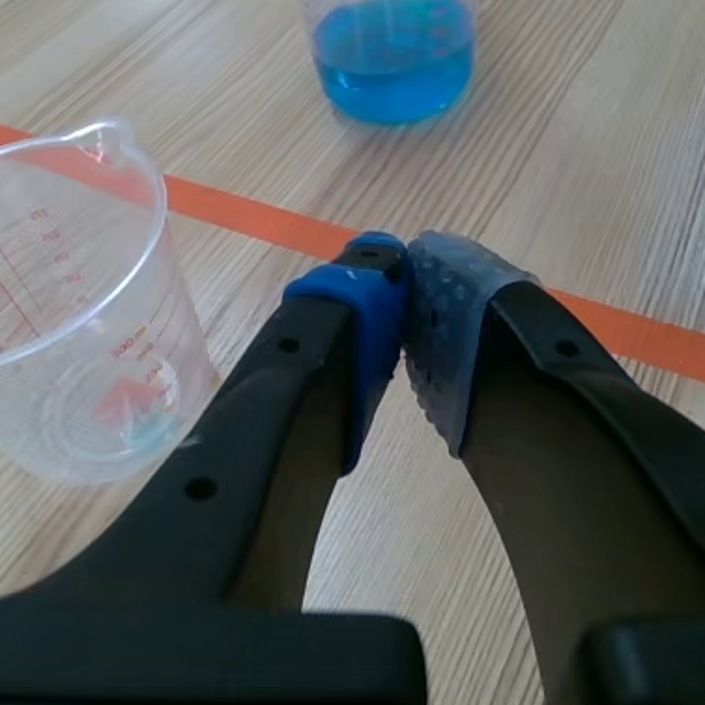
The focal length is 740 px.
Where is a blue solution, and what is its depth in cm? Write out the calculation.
Location: (393, 53)
Endpoints: (318, 68), (472, 49)
Size in pixels = √((472 - 318)² + (68 - 49)²) = 155 px
Actual size ≈ 7.2 cm
Depth = focal length × actual size / size in pixels = 740 × 7.2 / 155 = 34.4 cm
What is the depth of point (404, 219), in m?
0.32
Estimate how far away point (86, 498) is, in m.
0.25
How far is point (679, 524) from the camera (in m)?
0.06
